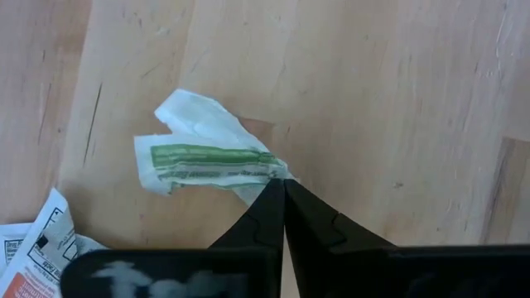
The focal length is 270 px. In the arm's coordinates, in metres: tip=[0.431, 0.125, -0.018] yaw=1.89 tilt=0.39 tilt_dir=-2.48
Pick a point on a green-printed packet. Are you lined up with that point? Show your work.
Green-printed packet: pixel (272, 169)
Where the gripper would land: (289, 193)
Gap right in the image ≈ -0.006 m
Gap up in the image ≈ 0.010 m
Image right, in the arm's axes = (cos(yaw), sin(yaw)) = (cos(1.89), sin(1.89)) = (-0.314, 0.949)
Image up, in the arm's axes = (-sin(yaw), cos(yaw)) = (-0.949, -0.314)
Move = gap right · image right + gap up · image up = -0.006 · (-0.314, 0.949) + 0.010 · (-0.949, -0.314) = (-0.008, -0.009) m
Target = tip + move = (0.431, 0.125) + (-0.008, -0.009) = (0.423, 0.116) m
Length of the move = √((-0.008)² + (-0.009)²) = 0.012 m
Lined up (within 0.02 m)? 0.012 < 0.02, so yes
